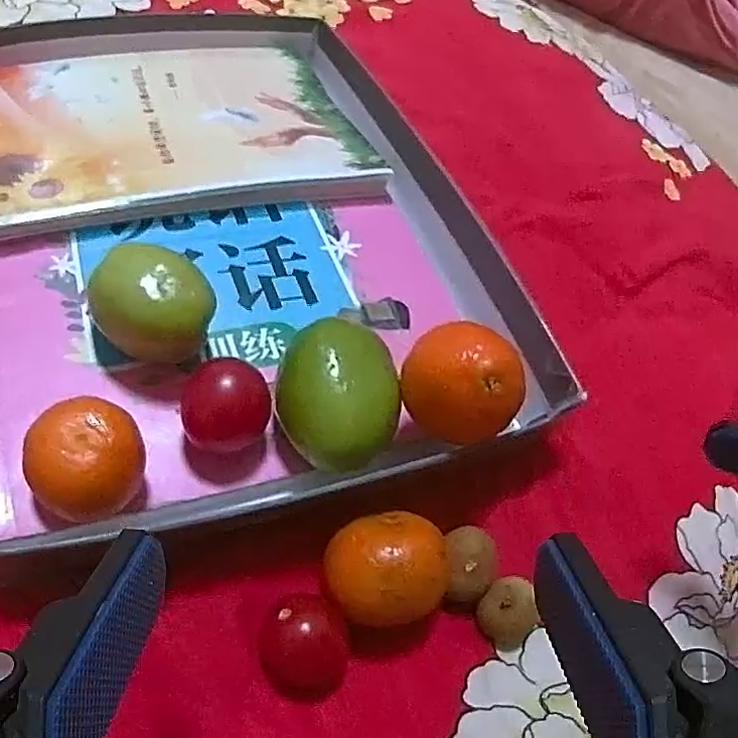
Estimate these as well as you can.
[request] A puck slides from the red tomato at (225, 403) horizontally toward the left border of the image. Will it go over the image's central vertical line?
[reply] no
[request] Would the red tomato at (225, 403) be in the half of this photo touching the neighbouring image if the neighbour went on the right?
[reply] no
